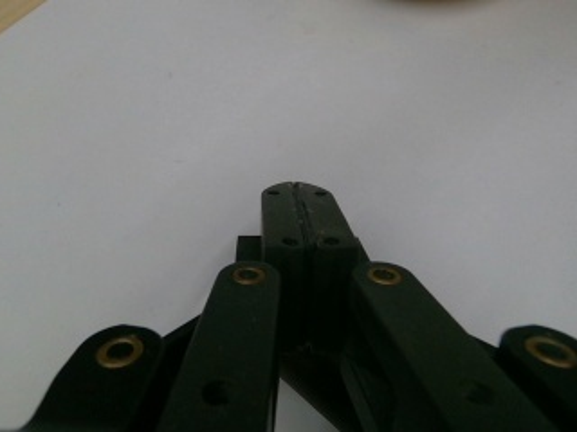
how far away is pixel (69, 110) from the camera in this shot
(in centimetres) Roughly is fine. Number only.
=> 17
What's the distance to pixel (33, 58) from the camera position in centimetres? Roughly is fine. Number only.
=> 19
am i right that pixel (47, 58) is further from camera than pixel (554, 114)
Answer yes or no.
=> Yes.
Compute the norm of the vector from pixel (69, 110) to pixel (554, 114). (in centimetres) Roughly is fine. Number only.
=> 19
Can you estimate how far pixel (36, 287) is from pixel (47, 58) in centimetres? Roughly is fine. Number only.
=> 12
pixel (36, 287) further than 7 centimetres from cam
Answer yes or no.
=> Yes.
